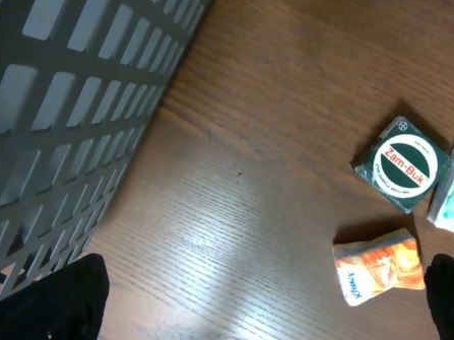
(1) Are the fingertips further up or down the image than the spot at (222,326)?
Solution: Up.
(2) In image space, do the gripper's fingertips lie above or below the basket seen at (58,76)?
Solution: Below.
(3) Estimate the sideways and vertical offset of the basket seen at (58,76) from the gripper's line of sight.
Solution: 0.081 metres to the left; 0.044 metres up.
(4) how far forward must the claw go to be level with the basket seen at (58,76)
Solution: 0.061 metres.
